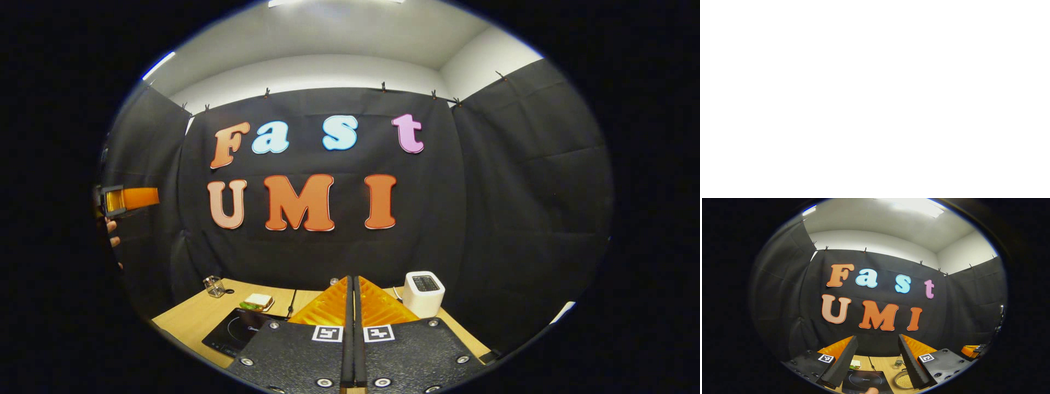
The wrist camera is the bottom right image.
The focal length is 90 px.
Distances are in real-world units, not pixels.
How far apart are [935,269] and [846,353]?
1.483 metres

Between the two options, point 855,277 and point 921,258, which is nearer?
point 855,277

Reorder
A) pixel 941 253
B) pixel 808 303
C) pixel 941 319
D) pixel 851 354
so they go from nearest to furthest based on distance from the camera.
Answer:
pixel 851 354
pixel 808 303
pixel 941 319
pixel 941 253

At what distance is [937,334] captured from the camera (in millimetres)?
839

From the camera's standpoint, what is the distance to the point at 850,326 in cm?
75.5

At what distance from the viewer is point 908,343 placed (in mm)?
107

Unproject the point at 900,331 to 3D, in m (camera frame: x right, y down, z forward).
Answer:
(0.249, 0.400, 0.798)

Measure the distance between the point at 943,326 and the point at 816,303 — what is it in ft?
5.224

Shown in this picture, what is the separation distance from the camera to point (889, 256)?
99.2 cm

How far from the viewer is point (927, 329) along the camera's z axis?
0.835m

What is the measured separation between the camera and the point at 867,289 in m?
0.846

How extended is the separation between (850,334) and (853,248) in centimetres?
192.9

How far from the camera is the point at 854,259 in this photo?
3.018 ft

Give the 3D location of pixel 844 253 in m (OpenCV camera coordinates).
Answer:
(-0.395, -0.610, 0.923)

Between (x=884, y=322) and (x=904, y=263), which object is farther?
(x=904, y=263)

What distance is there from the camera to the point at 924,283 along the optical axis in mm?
956

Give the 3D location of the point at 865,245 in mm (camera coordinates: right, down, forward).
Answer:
(-248, -1400, 1728)

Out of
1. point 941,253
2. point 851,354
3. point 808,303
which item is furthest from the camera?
point 941,253

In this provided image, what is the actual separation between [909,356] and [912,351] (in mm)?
12

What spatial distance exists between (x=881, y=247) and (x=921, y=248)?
4.457 feet

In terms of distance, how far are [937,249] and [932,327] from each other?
275.3 centimetres

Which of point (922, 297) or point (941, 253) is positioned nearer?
point (922, 297)

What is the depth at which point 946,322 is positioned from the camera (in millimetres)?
852
